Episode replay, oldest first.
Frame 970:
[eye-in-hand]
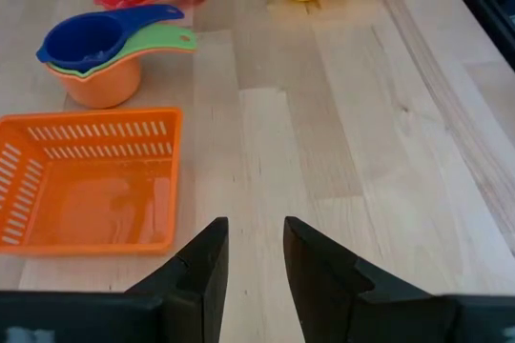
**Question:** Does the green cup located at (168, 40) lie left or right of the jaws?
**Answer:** left

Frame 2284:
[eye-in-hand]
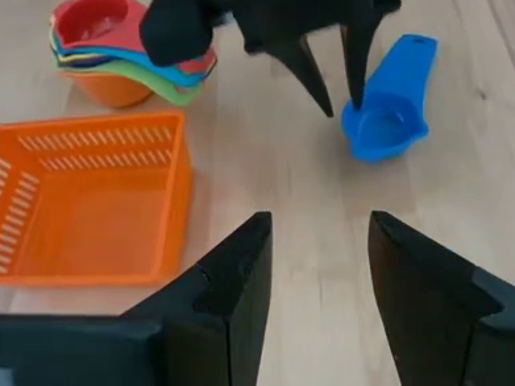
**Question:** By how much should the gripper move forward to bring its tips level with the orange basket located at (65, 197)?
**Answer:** 201 mm

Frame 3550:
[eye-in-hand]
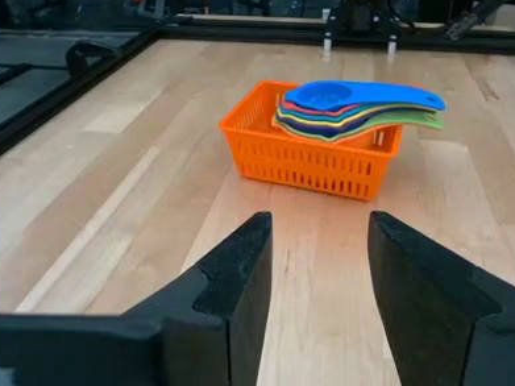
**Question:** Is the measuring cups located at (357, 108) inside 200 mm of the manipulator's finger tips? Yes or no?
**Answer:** no

